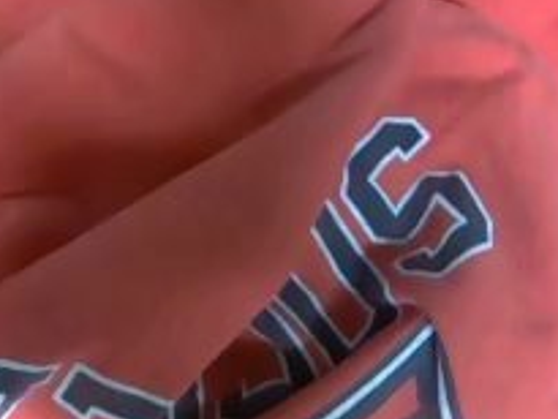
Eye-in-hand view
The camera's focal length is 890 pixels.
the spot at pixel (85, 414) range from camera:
186 millimeters
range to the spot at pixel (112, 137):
213 millimeters
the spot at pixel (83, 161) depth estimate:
212 millimeters
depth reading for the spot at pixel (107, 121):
213 millimeters
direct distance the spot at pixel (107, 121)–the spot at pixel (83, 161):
11 millimeters
